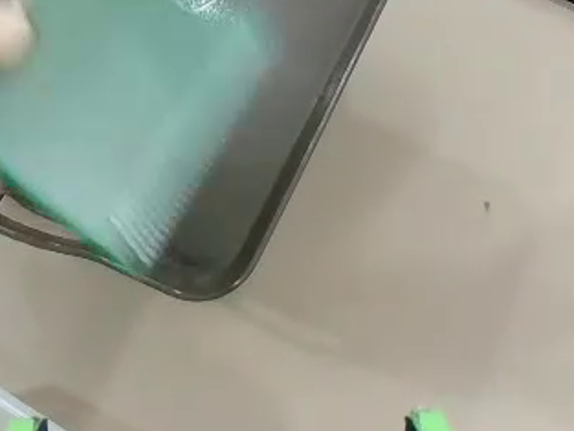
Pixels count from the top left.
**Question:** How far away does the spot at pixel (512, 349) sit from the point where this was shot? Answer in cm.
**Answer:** approx. 52.7 centimetres

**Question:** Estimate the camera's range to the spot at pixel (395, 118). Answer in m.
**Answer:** approx. 0.615 metres

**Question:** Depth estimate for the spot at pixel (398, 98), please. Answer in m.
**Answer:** approx. 0.624 metres

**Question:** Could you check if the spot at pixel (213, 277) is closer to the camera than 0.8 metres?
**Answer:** yes

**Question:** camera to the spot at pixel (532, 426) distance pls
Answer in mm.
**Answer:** approx. 501 millimetres

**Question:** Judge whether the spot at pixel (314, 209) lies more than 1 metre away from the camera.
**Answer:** no

